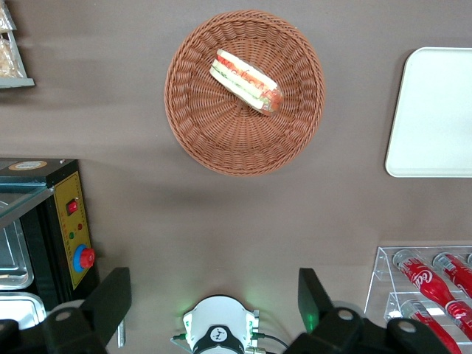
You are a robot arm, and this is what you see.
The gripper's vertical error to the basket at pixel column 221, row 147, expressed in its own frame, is 5 centimetres up.
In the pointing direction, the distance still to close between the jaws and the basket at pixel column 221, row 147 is 44 centimetres.
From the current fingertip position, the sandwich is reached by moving 3 centimetres to the right, 16 centimetres up and 33 centimetres forward.
